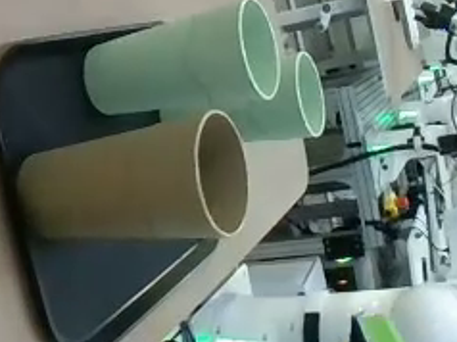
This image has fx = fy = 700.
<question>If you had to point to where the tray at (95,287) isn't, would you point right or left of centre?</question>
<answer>right</answer>
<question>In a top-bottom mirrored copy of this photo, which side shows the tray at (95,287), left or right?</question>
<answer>left</answer>
